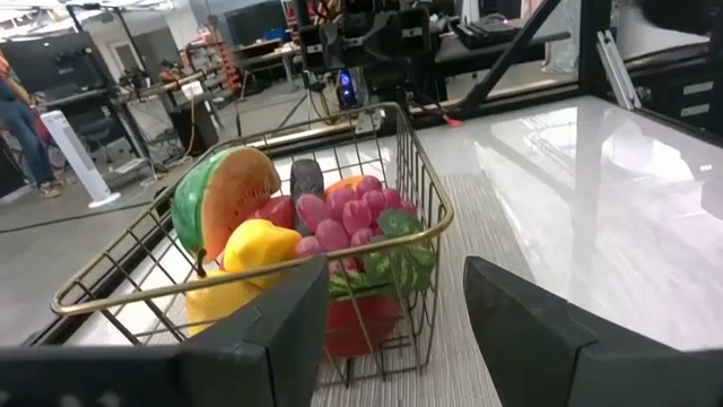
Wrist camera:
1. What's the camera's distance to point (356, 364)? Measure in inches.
about 9.8 inches
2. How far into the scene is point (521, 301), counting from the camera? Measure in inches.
about 2.9 inches
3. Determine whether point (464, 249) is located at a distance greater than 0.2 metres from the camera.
yes
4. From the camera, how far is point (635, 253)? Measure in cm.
about 27.4 centimetres
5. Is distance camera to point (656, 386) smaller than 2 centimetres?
no
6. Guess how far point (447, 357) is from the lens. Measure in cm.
about 23.9 centimetres
